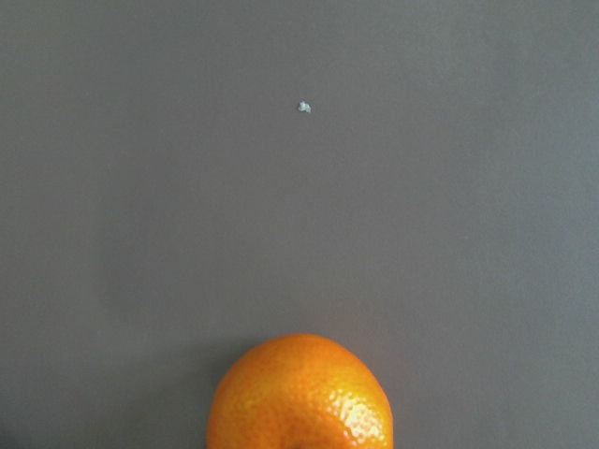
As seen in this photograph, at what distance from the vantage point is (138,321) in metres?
0.211

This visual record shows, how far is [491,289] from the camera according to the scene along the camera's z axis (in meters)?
0.200

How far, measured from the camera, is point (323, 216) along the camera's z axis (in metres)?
0.207

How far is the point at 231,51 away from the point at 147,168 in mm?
71

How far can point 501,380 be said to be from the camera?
0.648 feet

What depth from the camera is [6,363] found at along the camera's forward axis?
0.705 ft

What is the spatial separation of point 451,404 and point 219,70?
194 millimetres

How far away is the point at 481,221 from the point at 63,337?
0.210 m

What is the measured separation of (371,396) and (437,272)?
70 mm

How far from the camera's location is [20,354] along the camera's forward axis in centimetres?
21.4

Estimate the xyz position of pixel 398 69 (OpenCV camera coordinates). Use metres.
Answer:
(0.047, -0.074, 0.208)

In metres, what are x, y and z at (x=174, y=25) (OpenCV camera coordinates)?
(-0.063, -0.099, 0.217)

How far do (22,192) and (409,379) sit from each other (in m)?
0.211

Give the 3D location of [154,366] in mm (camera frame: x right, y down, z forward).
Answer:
(-70, 69, 209)

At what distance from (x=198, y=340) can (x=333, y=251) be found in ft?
0.255

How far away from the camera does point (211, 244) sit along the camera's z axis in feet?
0.690

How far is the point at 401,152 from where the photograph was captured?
0.206 metres

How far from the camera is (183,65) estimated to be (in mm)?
216

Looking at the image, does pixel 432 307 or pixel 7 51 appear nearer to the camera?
pixel 432 307
